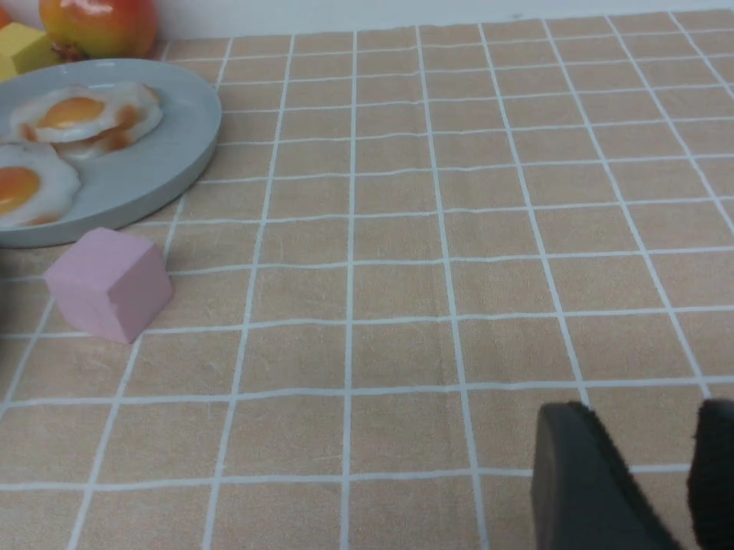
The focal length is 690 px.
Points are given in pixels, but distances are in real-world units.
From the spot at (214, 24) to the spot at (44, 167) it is 8.2 inches.
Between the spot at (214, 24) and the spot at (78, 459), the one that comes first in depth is the spot at (78, 459).
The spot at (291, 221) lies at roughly 14.7 inches from the camera.
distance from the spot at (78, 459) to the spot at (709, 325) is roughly 10.5 inches
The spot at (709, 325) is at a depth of 11.9 inches.
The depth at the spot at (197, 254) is 14.1 inches.
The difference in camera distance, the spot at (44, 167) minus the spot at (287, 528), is 6.2 inches.
